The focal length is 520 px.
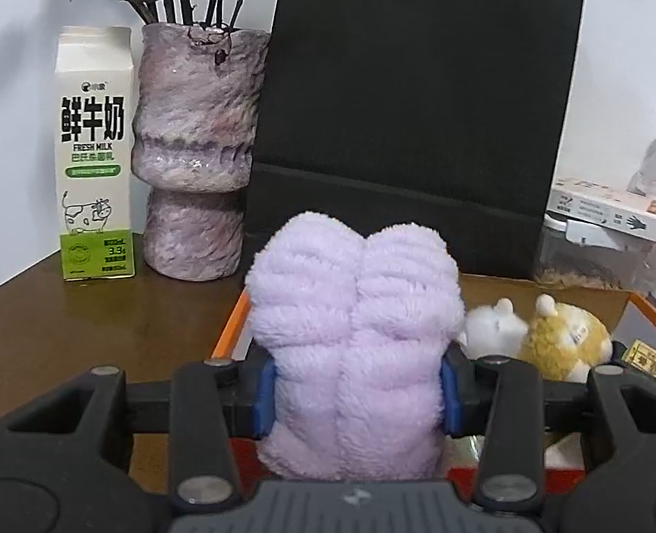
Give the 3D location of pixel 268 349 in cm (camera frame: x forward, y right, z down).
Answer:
(12.5, -1.5, 2.0)

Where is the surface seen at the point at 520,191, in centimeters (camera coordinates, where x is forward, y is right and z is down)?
(39.5, 15.5, -5.8)

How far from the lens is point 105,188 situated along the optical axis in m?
0.434

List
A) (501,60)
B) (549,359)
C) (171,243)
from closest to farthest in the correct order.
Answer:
(549,359) < (501,60) < (171,243)

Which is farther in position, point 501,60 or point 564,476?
point 501,60

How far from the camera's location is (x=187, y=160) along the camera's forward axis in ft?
1.416

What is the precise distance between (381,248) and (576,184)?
0.374 m

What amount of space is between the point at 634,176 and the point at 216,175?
42.4 cm

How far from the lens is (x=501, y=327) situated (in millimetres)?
361

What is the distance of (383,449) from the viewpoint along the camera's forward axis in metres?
0.113

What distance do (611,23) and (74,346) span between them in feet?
1.884

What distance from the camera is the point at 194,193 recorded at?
0.459 meters

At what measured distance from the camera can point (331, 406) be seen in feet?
0.380

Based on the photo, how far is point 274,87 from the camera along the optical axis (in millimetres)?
412

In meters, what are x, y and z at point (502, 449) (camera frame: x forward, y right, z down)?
(0.072, 0.026, 0.028)

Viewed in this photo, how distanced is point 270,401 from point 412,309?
3.9 centimetres

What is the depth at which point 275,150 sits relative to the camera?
0.430 m

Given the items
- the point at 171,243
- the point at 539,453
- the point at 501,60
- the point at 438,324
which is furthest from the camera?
the point at 171,243

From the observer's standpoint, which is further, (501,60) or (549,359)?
(501,60)

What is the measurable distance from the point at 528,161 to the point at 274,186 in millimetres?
213

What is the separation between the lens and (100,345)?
37.4 cm

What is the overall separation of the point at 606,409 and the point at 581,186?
0.404 metres

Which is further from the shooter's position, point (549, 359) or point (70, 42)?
point (70, 42)
